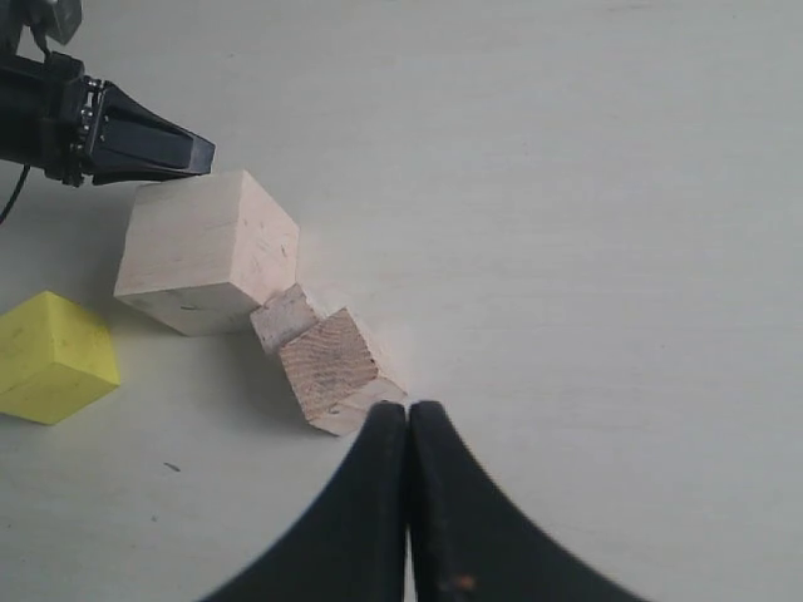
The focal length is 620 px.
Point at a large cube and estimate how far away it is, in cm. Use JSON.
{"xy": [57, 354], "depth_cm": 40.0}
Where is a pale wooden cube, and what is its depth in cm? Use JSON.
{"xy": [210, 253], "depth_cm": 36.8}
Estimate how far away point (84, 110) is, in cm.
34.3
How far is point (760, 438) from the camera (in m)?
0.31
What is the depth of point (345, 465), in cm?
9.2
